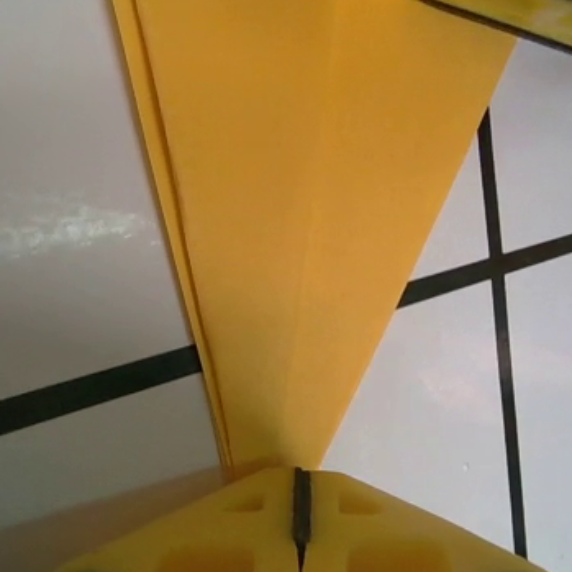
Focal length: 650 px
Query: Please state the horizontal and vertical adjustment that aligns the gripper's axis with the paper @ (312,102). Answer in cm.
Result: Right 0.1 centimetres and up 5.2 centimetres.
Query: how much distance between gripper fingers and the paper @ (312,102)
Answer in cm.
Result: About 5.9 centimetres.
